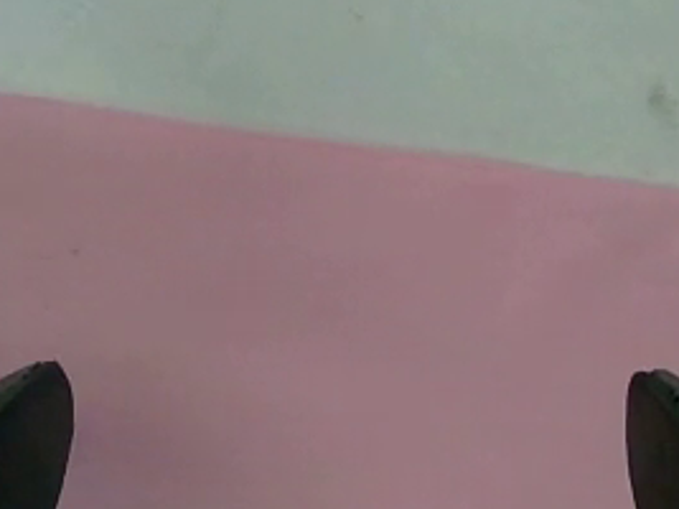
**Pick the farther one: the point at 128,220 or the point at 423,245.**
I think the point at 423,245.

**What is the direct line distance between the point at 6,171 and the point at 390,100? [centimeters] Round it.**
Looks like 12 cm.

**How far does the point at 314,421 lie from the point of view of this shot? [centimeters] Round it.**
Somewhere near 30 cm.

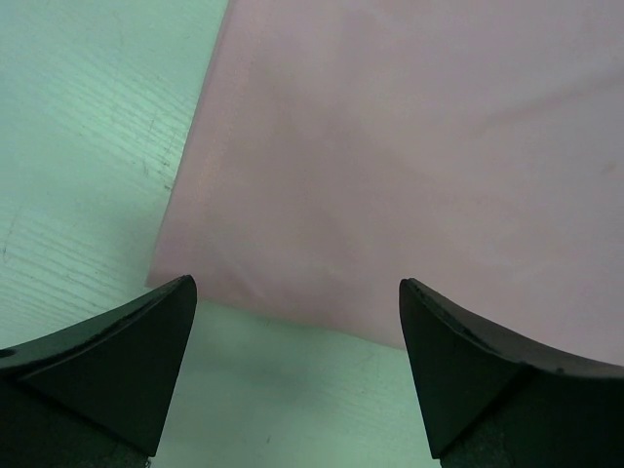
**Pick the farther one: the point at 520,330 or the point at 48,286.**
I think the point at 520,330.

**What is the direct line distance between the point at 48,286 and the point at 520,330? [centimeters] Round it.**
Looks like 28 cm.

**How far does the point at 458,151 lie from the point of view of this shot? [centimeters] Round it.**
Somewhere near 24 cm.

